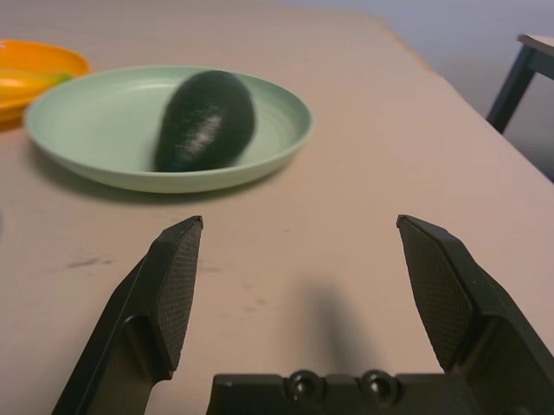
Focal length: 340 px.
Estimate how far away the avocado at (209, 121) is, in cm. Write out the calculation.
Physical size ≈ 5.8 cm
Opposite edges: (162, 121), (254, 121)
Size in pixels = 254 − 162 = 92 px
Depth = focal length × physical size / size in pixels = 340 × 5.8 / 92 = 21.4 cm
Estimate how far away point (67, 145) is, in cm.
22.6
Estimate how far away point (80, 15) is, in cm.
51.3
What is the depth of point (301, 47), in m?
0.505
